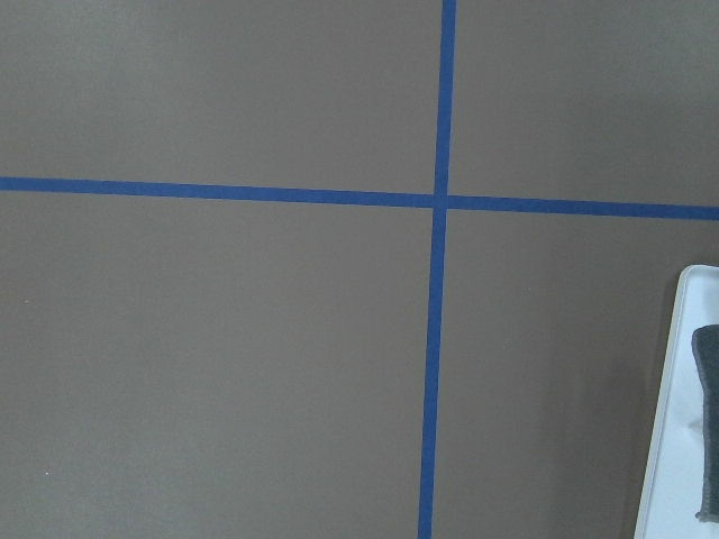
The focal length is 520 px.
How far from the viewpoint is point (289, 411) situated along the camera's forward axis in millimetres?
391

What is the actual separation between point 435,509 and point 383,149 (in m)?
0.270

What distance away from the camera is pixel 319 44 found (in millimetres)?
385

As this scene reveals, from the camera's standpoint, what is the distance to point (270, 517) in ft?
1.290

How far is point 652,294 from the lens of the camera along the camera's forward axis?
15.06 inches

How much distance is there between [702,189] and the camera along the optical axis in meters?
0.380

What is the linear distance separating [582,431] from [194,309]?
0.990 ft

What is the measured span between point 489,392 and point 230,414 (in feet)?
0.635

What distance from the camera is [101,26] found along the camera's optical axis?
389 millimetres

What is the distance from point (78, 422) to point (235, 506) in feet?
0.445

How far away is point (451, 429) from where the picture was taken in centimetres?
38.8

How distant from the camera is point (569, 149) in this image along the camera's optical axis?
0.382 m

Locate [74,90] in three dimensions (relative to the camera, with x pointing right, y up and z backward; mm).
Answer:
(-214, 137, -391)

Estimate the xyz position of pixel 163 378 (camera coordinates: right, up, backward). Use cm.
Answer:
(-14.8, -8.0, -39.4)

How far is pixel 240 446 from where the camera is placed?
39.3 cm

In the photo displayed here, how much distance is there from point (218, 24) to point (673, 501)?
486mm

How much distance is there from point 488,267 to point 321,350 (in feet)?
0.452

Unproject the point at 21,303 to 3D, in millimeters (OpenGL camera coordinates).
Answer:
(-257, -24, -395)
